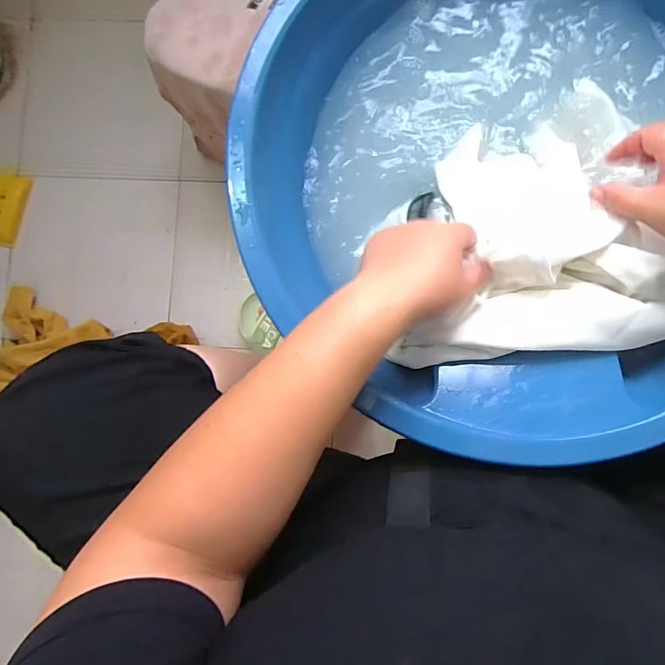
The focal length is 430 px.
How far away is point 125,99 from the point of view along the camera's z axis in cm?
85.5

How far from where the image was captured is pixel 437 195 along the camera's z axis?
40.8 centimetres

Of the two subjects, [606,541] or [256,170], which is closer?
[606,541]

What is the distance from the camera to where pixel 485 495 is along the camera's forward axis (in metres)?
0.305

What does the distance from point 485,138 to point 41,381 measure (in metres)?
0.465

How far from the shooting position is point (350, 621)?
237mm

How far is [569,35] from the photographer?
397 mm

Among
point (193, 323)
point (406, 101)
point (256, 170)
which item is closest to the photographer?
point (256, 170)

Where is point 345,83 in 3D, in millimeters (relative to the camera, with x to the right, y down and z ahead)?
(15, -249, 435)

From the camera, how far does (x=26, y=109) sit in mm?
892

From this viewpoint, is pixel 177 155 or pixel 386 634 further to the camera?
pixel 177 155

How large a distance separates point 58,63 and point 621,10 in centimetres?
93.5

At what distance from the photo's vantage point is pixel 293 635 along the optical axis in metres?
0.230

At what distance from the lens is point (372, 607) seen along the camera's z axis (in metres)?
0.241

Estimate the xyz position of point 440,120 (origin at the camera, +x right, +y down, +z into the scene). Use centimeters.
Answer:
(10.7, -20.7, 41.3)

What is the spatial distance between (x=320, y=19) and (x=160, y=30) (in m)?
0.293

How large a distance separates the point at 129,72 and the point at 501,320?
853 mm

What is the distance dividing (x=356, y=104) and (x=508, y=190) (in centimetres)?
17.4

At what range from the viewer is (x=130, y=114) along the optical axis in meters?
0.856

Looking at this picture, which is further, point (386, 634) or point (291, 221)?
point (291, 221)

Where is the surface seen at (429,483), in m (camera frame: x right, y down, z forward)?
(0.076, 0.116, 0.326)

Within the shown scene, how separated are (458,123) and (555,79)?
105mm

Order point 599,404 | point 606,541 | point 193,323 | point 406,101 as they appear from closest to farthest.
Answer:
point 606,541
point 599,404
point 406,101
point 193,323
